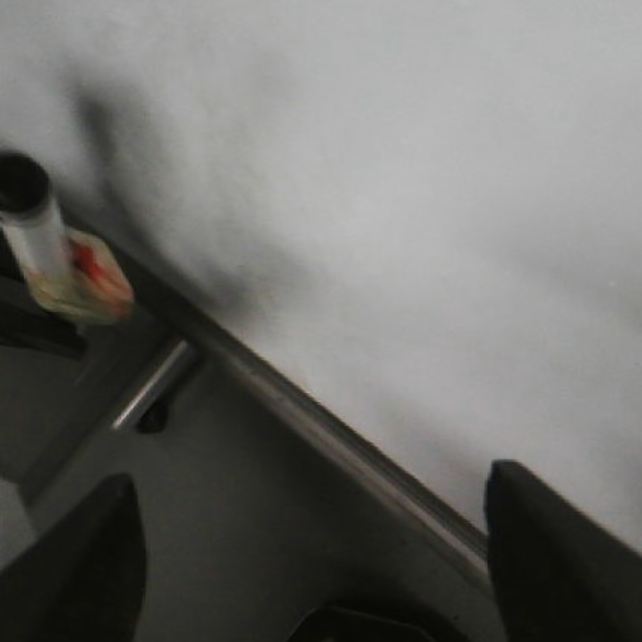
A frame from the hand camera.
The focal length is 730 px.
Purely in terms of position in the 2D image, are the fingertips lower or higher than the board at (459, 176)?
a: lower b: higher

a

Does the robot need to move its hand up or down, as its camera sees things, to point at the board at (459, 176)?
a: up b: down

a

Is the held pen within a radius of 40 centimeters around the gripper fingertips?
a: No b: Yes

b

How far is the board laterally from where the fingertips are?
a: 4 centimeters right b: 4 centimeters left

a

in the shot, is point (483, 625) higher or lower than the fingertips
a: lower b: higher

a

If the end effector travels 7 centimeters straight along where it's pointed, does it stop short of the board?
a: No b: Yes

b

